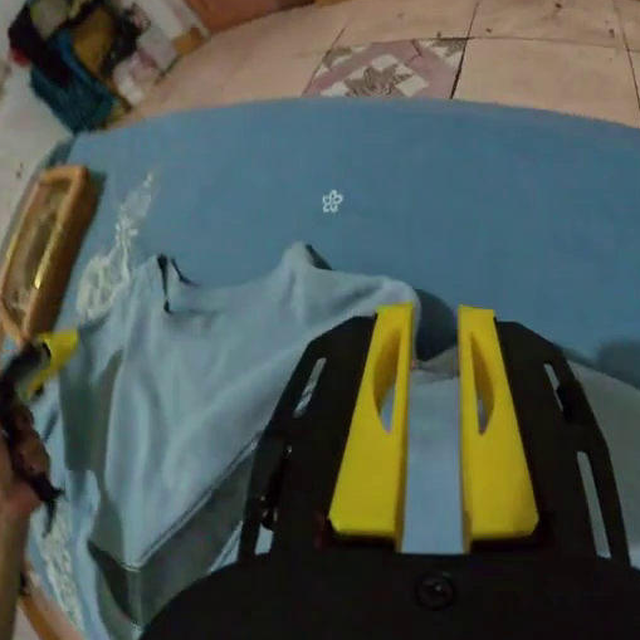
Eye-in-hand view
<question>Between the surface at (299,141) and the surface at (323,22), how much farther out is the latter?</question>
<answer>93.1 centimetres</answer>
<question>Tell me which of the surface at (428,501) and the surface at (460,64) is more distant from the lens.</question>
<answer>the surface at (460,64)</answer>
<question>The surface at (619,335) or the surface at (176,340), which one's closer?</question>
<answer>the surface at (619,335)</answer>
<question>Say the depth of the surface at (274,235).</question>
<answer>32.4 centimetres</answer>
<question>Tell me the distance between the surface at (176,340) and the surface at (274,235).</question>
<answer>14.2 centimetres</answer>
